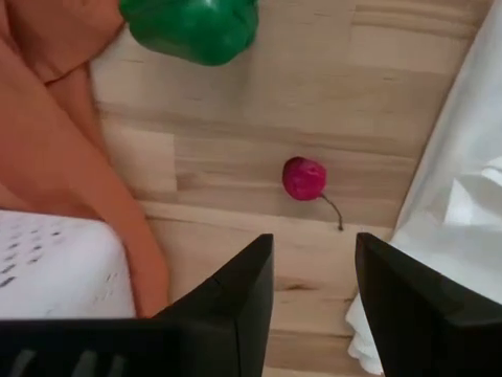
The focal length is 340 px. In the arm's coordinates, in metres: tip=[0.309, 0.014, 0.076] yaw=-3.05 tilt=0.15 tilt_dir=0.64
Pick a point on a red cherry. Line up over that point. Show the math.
Red cherry: pixel (304, 173)
Spot straight below the gripper: (327, 157)
Error right in the image ~ -0.010 m
Error up in the image ~ -0.004 m
Image right, in the arm's axes = (cos(yaw), sin(yaw)) = (cos(-3.05), sin(-3.05)) = (-0.996, -0.091)
Image up, in the arm's axes = (-sin(yaw), cos(yaw)) = (0.091, -0.996)
Move = error right * image right + error up * image up = -0.010 * (-0.996, -0.091) + (-0.004) * (0.091, -0.996) = (0.010, 0.005) m
Goal = tip + move = (0.309, 0.014) + (0.010, 0.005) = (0.319, 0.019) m
Distance to move = sqrt(0.010**2 + 0.005**2) = 0.011 m
Lined up already (within 0.02 m)? 0.011 < 0.02, so yes
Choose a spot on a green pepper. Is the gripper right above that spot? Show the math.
Green pepper: pixel (200, 30)
Spot straight below the gripper: (327, 157)
Error right in the image ~ -0.049 m
Error up in the image ~ 0.063 m
Image right, in the arm's axes = (cos(yaw), sin(yaw)) = (cos(-3.05), sin(-3.05)) = (-0.996, -0.091)
Image up, in the arm's axes = (-sin(yaw), cos(yaw)) = (0.091, -0.996)
Move = error right * image right + error up * image up = -0.049 * (-0.996, -0.091) + 0.063 * (0.091, -0.996) = (0.055, -0.058) m
Goal = tip + move = (0.309, 0.014) + (0.055, -0.058) = (0.364, -0.044) m
Distance to move = sqrt(0.055**2 + (-0.058)**2) = 0.080 m
Lined up (within 0.02 m)? 0.080 >= 0.02, so no
